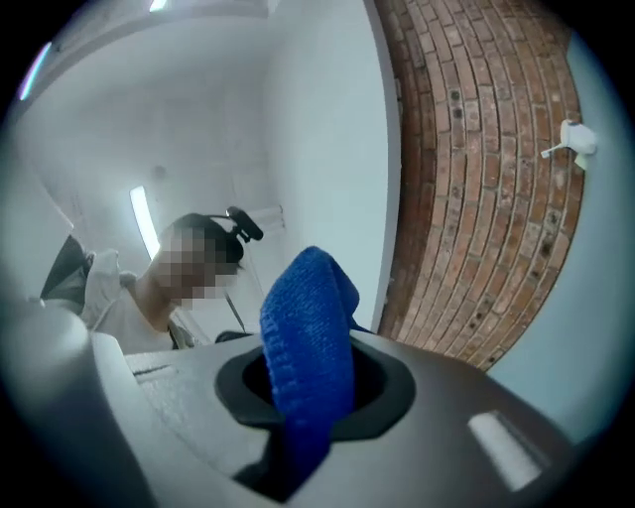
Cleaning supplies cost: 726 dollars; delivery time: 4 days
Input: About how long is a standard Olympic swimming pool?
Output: A standard Olympic swimming pool is 50 metres long.
Input: distance from the point at [449, 272] to the point at [392, 267]?
Output: 12.0 inches
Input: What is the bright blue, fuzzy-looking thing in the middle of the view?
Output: It looks like a piece of textured blue cloth, such as a small towel.
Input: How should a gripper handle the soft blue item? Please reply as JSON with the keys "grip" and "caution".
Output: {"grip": "pinch a fold of the fabric gently but firmly", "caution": "avoid snagging it on nearby edges while lifting"}
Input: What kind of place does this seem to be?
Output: An indoor room with white and brick walls
Input: What's the as-the-crow-flies distance from the bright blue cloth located at [310, 318] to the point at [389, 205]?
Output: 24.4 inches
Input: Is the point at [392, 267] in excess of 70 inches from the lens?
Output: nope
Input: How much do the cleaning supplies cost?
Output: The cleaning supplies cost 726 dollars.
